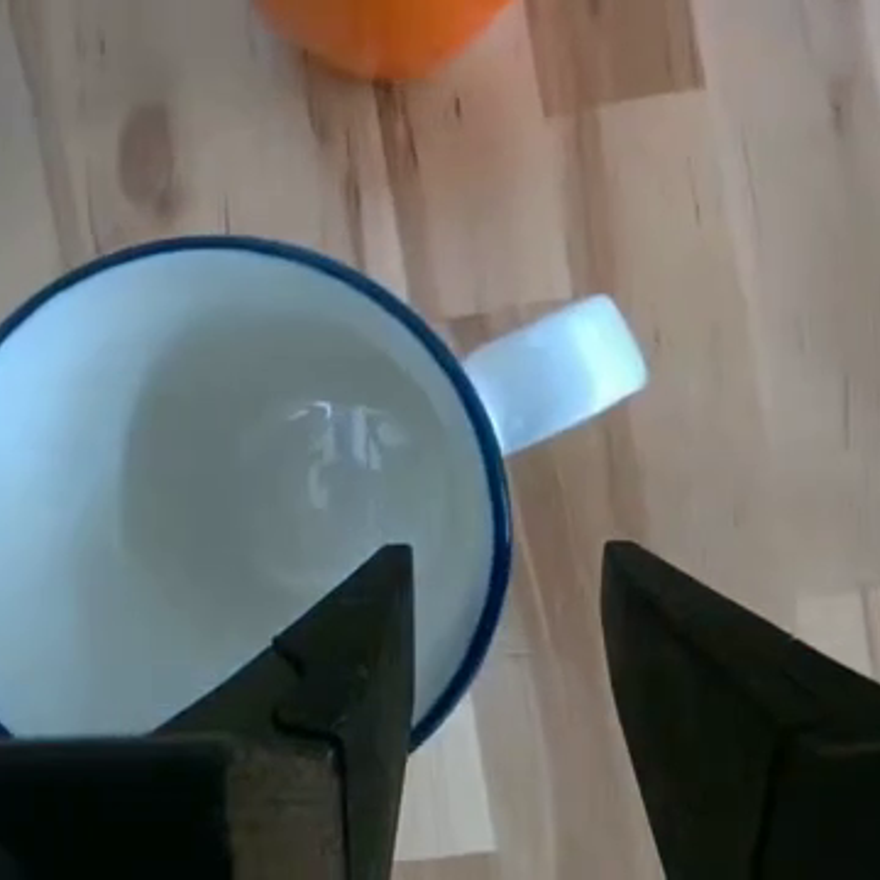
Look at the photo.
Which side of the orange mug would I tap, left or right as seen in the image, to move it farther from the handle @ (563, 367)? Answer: Right.
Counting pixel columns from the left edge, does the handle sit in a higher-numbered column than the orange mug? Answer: Yes.
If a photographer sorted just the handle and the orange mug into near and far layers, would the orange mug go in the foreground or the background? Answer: The background.
